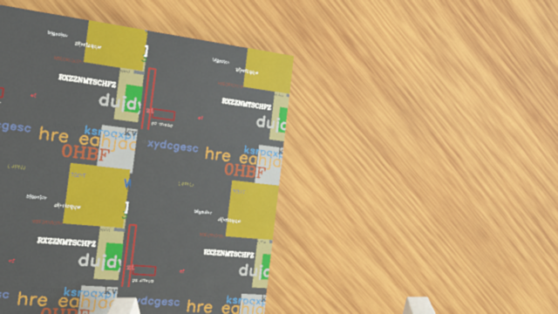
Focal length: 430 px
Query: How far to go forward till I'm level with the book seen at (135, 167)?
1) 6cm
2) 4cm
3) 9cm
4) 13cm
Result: 3
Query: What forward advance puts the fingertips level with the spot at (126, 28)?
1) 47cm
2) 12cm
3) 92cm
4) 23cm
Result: 2
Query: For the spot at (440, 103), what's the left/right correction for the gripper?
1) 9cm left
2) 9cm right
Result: 2
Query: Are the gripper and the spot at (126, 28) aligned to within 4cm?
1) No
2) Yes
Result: 1
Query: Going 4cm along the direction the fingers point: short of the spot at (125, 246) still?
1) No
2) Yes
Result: 2
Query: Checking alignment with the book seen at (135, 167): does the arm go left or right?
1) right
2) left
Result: 2
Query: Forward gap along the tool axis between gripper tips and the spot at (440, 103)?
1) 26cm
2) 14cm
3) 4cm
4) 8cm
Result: 2
